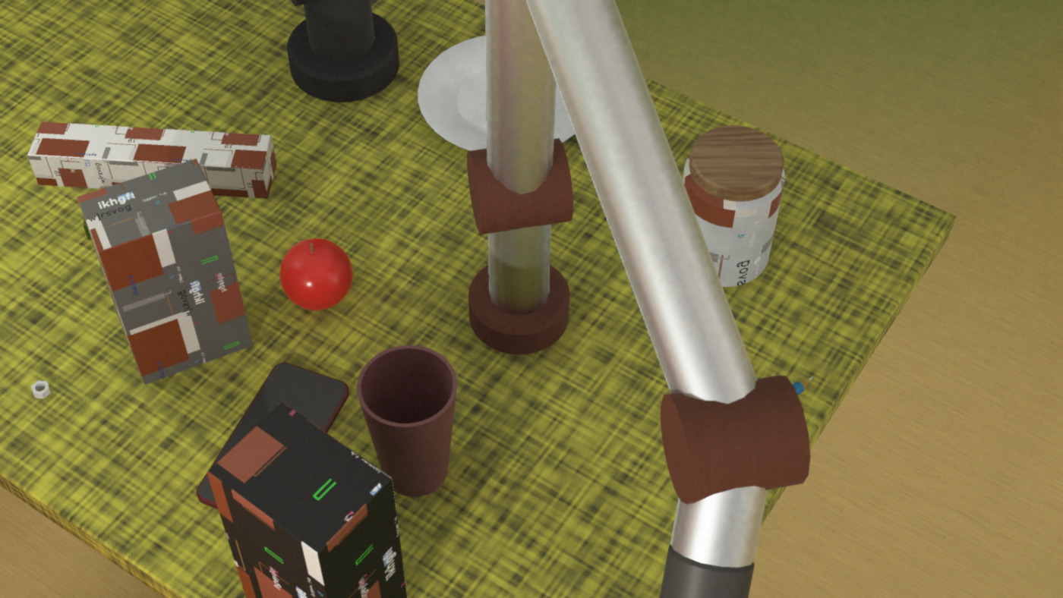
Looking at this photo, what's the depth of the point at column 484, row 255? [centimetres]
I'd estimate 128.5 cm.

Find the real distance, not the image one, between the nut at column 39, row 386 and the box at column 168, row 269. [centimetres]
Somewhere around 17.8 cm.

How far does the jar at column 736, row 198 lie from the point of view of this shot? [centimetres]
Around 117.4 cm.

